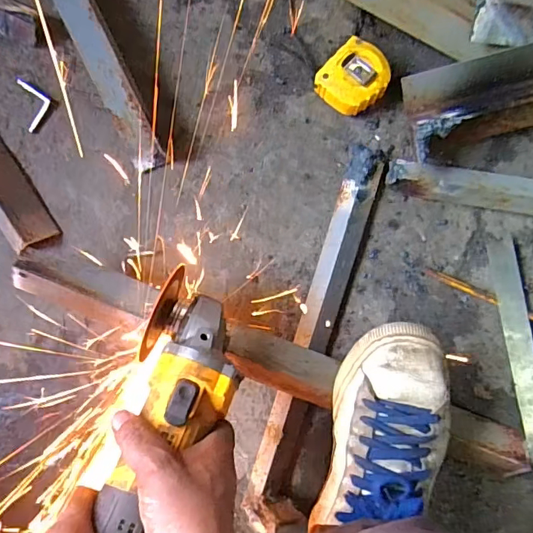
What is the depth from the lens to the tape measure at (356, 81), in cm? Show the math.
Edge pixels: (380, 50), (328, 105)
Actual size parallel to the image plane ≈ 7.5 cm
Apparent size = √((380 − 328)² + (105 − 50)²) = 76 px
Focal length ≈ 480 px
Distance from the camera = focal length × actual size ÷ apparent size = 480 × 7.5 ÷ 76 = 47.4 cm
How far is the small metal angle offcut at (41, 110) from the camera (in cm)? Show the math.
Edge pixels: (19, 77), (32, 133)
Actual size parallel to the image plane ≈ 5.9 cm
Apparent size = √((32 − 19)² + (133 − 77)²) = 57 px
Distance from the camera = focal length × actual size ÷ apparent size = 480 × 5.9 ÷ 57 = 49.7 cm
